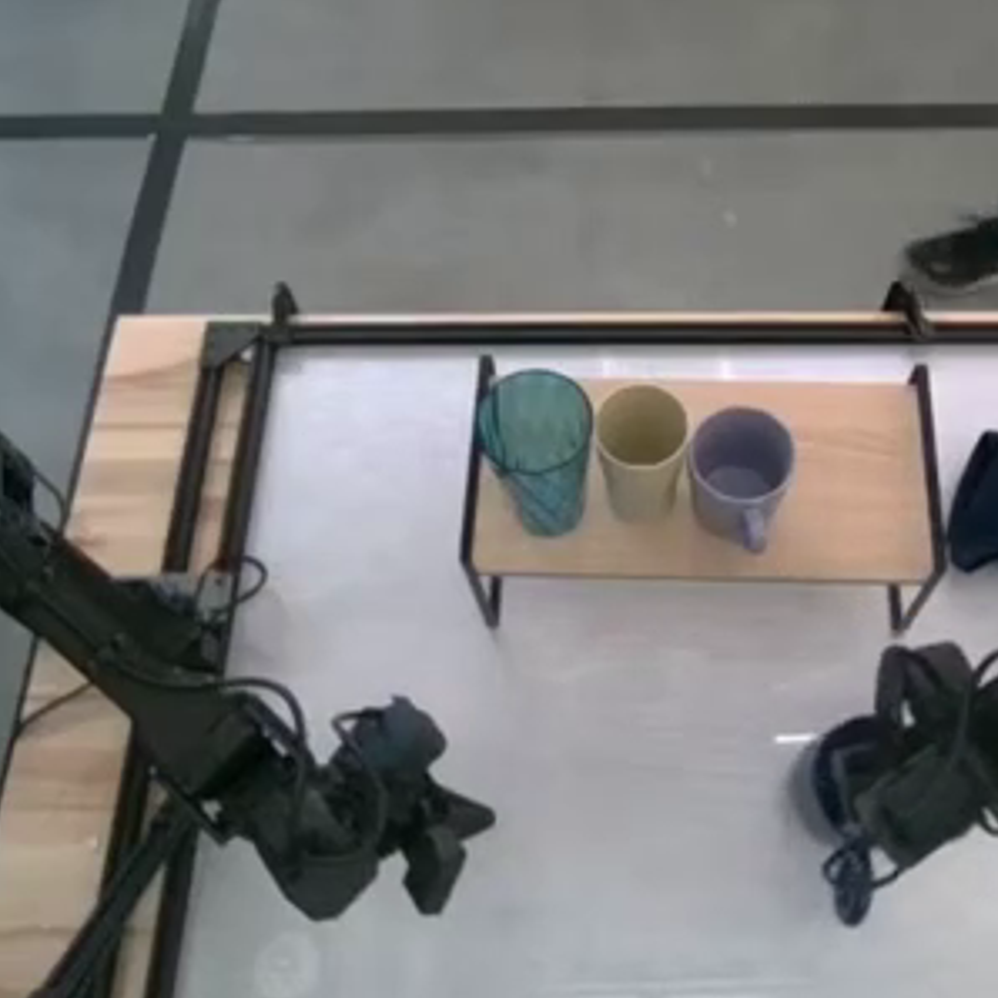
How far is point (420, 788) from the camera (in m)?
0.837
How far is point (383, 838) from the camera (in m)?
0.786
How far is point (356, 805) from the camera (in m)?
0.768
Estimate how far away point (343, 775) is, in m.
0.777
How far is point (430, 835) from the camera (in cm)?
75.6
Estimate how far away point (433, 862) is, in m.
0.740
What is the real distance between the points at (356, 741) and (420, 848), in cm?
14.4
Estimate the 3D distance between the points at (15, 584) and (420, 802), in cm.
31.6
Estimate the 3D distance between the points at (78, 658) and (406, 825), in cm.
26.1
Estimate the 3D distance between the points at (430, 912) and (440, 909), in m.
0.007
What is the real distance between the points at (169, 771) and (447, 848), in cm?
19.1
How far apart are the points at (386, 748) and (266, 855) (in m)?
0.121
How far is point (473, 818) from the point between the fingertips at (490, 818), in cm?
2.7
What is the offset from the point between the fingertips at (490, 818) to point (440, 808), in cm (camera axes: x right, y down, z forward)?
-3.0, -2.8, -6.5
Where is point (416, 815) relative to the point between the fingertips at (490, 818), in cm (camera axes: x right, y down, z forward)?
-4.5, -2.6, -7.5
